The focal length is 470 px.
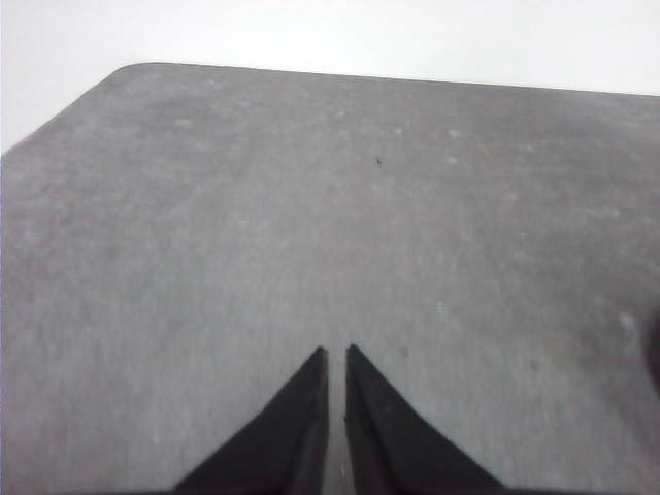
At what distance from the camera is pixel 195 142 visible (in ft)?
1.55

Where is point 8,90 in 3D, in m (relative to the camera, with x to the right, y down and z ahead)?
(-0.481, -0.231, 0.685)

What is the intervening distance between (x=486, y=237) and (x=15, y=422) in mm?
319

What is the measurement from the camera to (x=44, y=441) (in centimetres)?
21.1

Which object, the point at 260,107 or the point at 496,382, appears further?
the point at 260,107

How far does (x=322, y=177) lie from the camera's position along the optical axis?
16.96 inches

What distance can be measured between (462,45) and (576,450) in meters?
0.59

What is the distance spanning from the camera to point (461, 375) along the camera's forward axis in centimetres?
25.7

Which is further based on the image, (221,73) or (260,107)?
(221,73)

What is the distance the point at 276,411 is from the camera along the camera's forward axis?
89 millimetres

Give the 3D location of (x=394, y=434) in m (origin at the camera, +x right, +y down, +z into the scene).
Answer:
(0.010, 0.032, 0.080)

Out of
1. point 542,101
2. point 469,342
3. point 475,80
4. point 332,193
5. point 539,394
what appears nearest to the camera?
point 539,394

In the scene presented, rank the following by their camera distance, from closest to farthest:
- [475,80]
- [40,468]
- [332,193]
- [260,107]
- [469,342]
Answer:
1. [40,468]
2. [469,342]
3. [332,193]
4. [260,107]
5. [475,80]

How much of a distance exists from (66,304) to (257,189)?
17.7cm

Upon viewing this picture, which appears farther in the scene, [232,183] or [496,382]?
[232,183]

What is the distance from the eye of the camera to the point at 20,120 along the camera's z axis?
0.71m

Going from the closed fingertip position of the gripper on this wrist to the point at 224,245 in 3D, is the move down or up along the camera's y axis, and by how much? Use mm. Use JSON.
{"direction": "up", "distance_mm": 31}

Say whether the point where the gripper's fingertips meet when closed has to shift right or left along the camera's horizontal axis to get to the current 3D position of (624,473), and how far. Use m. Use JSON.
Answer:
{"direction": "right", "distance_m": 0.132}

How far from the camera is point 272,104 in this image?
57.4cm

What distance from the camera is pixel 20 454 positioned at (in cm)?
20.5

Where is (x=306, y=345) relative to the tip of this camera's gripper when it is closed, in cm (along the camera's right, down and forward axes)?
(-1.9, 2.6, 14.3)

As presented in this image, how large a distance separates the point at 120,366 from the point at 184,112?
1.198ft

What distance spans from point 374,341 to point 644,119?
0.56 metres

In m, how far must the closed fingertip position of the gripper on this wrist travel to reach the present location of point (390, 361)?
0.14

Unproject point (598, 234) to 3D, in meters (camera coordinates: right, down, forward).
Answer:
(0.212, -0.011, 0.383)

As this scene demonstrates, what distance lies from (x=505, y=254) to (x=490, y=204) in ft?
0.24

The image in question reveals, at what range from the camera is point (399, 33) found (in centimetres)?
65.4
